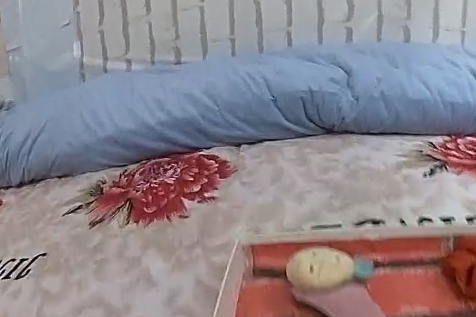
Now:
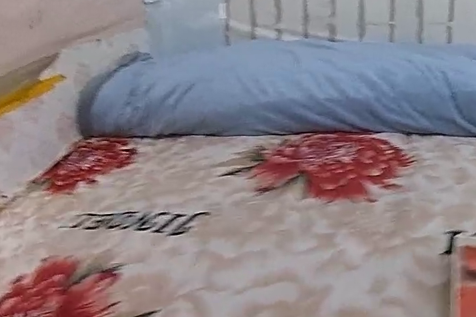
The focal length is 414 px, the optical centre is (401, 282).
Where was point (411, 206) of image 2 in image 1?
[219, 215]
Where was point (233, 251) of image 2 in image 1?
[60, 285]
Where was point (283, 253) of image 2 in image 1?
[97, 280]
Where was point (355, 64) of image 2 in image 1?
[184, 84]
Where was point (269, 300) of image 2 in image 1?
out of view
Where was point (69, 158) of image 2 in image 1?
out of view
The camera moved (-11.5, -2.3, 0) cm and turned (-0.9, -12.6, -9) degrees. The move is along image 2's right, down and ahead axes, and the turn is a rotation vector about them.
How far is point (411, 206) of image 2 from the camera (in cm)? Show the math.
In image 1: (219, 215)
Lens distortion: too large to triangulate
Depth by eye ≈ 51.3 cm
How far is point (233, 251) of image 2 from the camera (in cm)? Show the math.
In image 1: (60, 285)
Lens distortion: too large to triangulate
Depth by eye ≈ 42.3 cm
